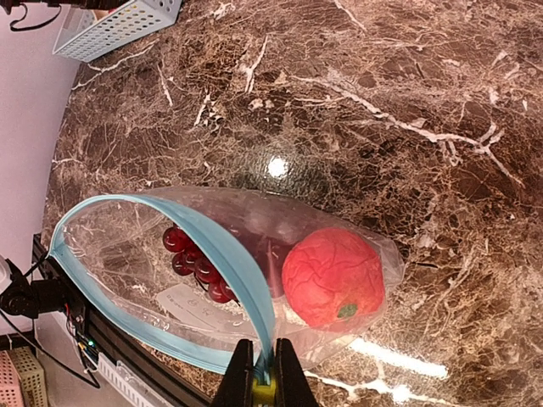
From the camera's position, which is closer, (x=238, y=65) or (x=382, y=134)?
(x=382, y=134)

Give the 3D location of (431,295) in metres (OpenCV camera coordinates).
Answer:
(0.133, 0.072, 0.196)

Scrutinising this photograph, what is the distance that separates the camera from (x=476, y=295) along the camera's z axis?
0.586ft

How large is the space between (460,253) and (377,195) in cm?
8.4

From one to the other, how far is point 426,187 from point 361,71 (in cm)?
11.7

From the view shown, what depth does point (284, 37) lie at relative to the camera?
0.27 m

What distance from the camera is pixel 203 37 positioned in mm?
324

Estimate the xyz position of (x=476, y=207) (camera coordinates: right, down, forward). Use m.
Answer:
(0.166, 0.003, 0.185)

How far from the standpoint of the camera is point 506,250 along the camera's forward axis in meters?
0.17

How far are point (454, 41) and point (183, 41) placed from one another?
0.32m

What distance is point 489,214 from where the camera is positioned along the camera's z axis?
0.588 feet

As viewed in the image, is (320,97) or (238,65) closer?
(320,97)

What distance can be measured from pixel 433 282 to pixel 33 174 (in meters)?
0.74

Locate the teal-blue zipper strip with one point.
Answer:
(204, 229)

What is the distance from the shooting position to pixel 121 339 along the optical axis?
361 millimetres

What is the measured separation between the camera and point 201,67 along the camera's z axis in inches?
12.61

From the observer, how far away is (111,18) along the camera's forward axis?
12.42 inches

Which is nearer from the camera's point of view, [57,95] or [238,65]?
[238,65]

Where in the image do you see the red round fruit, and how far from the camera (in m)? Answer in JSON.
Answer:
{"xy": [332, 275], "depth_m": 0.155}
